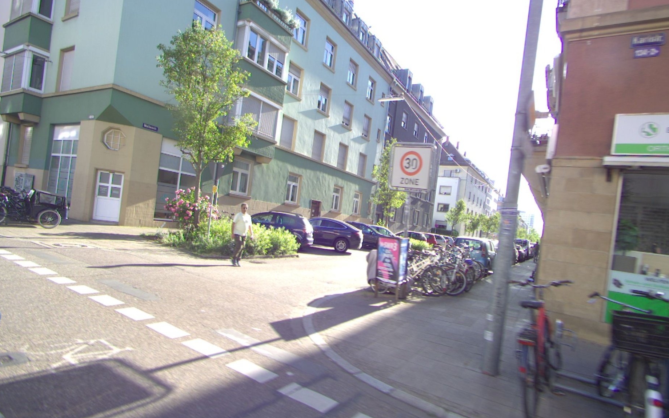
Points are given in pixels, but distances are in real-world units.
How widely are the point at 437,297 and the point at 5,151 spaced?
23.6m

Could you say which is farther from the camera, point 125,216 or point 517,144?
point 125,216

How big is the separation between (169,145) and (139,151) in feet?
4.98

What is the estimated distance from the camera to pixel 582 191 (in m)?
5.83

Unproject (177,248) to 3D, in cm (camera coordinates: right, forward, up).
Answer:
(-491, 1119, -120)

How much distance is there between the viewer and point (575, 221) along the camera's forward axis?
5.82 m

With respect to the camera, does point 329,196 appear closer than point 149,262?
No

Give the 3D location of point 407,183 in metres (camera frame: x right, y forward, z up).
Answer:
(1.49, 7.36, 0.51)

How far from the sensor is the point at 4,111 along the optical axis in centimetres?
1804

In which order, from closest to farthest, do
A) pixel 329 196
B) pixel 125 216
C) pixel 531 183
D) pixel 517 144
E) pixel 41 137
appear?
1. pixel 517 144
2. pixel 531 183
3. pixel 125 216
4. pixel 41 137
5. pixel 329 196

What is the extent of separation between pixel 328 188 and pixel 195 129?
15334 mm

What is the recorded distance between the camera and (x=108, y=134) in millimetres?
14857

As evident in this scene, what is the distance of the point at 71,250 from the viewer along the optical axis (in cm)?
832

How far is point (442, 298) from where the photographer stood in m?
7.93

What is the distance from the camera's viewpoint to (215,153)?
44.0 ft

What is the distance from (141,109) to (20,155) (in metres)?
8.97

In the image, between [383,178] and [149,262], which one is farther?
[383,178]

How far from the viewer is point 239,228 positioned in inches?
381

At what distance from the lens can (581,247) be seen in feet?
18.9

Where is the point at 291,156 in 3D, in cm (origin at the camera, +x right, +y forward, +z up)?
(-278, 2338, 325)

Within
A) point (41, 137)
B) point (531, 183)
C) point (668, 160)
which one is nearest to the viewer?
point (668, 160)

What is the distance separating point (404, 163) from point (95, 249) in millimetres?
7737

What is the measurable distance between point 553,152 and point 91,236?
498 inches
